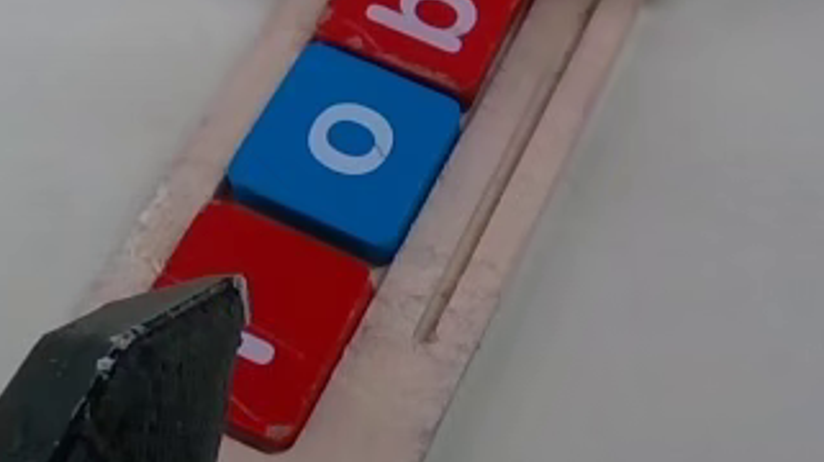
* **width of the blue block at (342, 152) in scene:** 1.2 in
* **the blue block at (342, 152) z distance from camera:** 6.6 in
